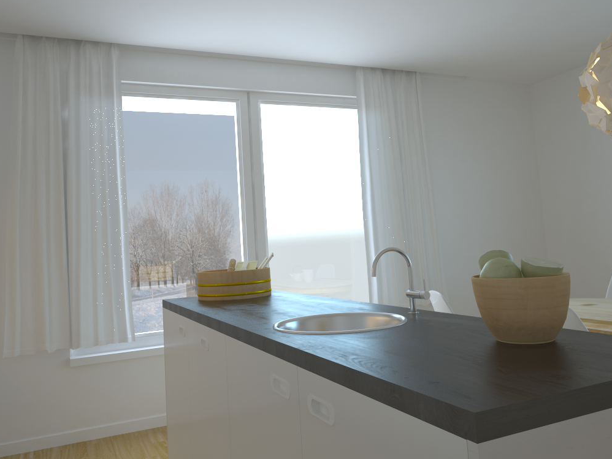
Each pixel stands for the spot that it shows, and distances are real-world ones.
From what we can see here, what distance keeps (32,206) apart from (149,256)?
0.85 m

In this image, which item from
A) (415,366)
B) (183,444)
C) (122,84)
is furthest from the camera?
(122,84)

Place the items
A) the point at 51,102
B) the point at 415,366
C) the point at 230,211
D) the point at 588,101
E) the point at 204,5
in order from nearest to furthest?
the point at 415,366
the point at 588,101
the point at 204,5
the point at 51,102
the point at 230,211

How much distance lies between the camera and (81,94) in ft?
12.1

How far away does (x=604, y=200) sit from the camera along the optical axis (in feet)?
16.0

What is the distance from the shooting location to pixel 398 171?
4.71m

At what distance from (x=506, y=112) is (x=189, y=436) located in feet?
14.6

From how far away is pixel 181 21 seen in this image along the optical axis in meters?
3.49

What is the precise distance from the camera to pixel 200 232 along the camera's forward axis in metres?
4.16

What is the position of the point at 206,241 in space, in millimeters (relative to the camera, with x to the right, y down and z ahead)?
(-763, 92, 4172)

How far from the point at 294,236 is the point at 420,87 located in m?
1.82

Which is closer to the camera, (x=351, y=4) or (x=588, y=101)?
(x=588, y=101)

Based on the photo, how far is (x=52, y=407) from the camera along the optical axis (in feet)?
11.8

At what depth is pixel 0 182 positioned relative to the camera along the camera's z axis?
3535mm

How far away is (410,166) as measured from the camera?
4.78 metres

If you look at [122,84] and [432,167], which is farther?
[432,167]

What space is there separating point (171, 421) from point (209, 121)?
2.32 meters

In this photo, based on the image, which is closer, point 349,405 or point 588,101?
point 349,405

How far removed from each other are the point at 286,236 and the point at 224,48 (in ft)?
5.09

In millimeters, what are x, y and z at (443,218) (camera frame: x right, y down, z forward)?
(1267, -103, 5001)

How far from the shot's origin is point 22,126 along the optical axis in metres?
3.55

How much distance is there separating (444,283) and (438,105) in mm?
1661

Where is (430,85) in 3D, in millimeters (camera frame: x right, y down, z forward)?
(1174, -1355, 5030)
